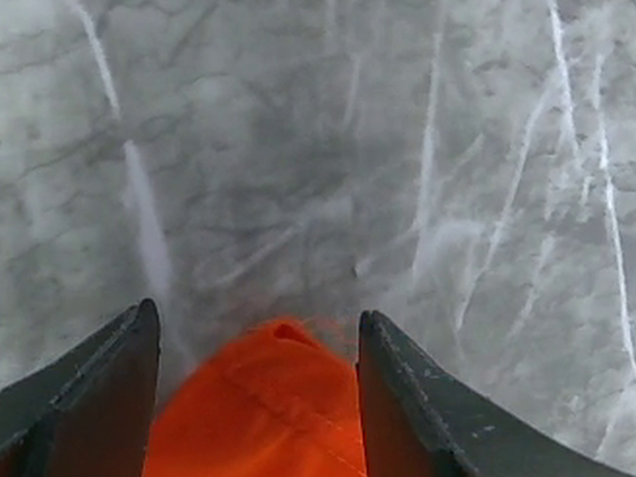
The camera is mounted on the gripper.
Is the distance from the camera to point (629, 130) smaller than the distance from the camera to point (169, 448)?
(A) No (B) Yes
A

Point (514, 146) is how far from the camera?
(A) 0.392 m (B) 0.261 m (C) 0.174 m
C

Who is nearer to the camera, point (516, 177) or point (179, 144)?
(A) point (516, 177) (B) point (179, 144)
B

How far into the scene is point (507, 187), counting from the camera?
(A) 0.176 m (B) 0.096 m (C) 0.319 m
A

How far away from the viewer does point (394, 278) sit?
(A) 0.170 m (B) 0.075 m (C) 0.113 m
A

